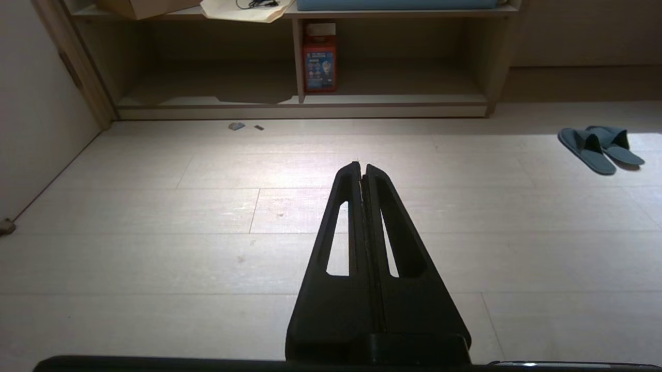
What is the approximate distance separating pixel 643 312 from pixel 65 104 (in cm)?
186.8

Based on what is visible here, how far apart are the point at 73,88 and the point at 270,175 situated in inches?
32.59

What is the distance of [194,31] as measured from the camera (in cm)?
168.6

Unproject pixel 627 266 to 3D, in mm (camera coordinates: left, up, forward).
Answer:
(-786, -210, 883)

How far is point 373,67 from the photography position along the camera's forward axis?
1680mm

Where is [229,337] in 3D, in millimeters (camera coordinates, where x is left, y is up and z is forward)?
(230, -341, 762)

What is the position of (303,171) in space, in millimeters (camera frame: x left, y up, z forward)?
(96, 61, 1197)

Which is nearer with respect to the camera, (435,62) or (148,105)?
(148,105)

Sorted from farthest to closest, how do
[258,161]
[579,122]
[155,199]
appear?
[579,122], [258,161], [155,199]

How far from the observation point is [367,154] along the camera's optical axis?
1.268 metres

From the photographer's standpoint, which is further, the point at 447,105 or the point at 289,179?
the point at 447,105

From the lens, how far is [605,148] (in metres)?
1.263

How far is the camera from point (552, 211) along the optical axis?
40.89 inches

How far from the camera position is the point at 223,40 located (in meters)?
1.710

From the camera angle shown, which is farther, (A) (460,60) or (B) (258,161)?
(A) (460,60)

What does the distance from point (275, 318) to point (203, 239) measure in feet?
1.106

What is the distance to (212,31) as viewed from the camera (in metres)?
1.685

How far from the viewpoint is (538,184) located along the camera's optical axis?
44.48 inches

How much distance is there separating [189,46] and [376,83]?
39.02 inches

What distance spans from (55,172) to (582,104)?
2.184m

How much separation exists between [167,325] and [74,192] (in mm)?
669

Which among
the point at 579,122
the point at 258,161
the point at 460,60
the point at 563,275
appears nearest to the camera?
the point at 563,275

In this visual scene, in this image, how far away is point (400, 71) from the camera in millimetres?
1644
